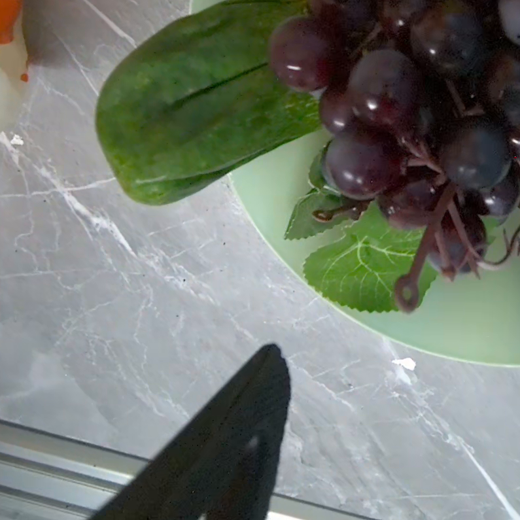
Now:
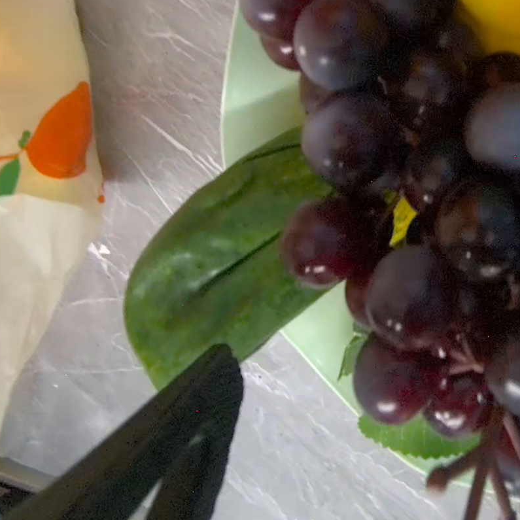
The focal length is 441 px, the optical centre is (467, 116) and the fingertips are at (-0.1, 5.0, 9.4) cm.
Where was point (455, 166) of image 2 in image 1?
out of view
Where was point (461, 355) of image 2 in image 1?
[418, 152]
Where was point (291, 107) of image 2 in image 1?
out of view
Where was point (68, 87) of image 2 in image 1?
out of view
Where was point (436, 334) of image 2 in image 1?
[401, 121]
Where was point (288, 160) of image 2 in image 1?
[263, 11]
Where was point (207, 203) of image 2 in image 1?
[186, 30]
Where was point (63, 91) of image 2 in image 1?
out of view
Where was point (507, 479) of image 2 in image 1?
[448, 255]
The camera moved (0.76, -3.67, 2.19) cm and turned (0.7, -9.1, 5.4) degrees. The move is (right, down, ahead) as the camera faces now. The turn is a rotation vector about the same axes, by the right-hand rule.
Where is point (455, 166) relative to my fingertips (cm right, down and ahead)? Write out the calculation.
In image 1: out of view, so can't triangulate
Depth ≈ 9.0 cm
Right of the camera = (x − centre x) × depth / focal length = (455 − 467) × 9.0 / 441 = -0.2 cm
Down from the camera = (y − centre y) × depth / focal length = (166 − 116) × 9.0 / 441 = 1.0 cm
From the fingertips = (right, down, depth) − fingertips = (-0.2, 1.0, 9.0) − (-0.1, 5.0, 9.4) = (-0.1, -4.0, -0.4) cm
Would the fingertips close on that exact spot? no
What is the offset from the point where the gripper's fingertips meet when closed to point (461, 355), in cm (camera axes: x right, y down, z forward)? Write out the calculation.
In image 1: (418, 152)
Lens distortion: small
Corrected for the turn = (418, 152) rotated by (-0.7, 9.1, -5.4) degrees = (492, 158)
Parallax in y = 158 − 355 = -197 px
Pixels from centre = 158 − 116 = 42 px
Depth = (focal length × move down − pixels from centre × move ahead) / parallax = (441 × (-3.67) − 42 × 2.19) / (-197) = (-1618.47 − 91.98) / (-197) = -1710.45 / (-197) = 8.7 cm
Right of the camera ≈ -0.1 cm
Down from the camera ≈ 4.4 cm
From the fingertips = (right, down, depth) − fingertips = (-0.1, 4.4, 8.7) − (-0.1, 5.0, 9.4) = (0.0, -0.6, -0.7) cm
Would the fingertips close on that exact spot? yes
